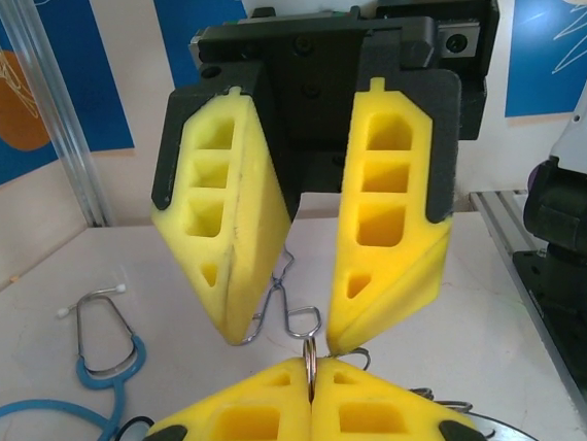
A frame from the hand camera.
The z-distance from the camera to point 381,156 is 9.7 centimetres.
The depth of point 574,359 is 33.5 centimetres.
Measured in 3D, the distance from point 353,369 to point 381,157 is 4.9 centimetres.
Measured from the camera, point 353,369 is 8.3 centimetres away.
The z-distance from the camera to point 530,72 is 59.1 centimetres.
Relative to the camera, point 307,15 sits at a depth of 13.5 centimetres.
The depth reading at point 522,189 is 66.7 centimetres.
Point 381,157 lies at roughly 9.7 centimetres from the camera.
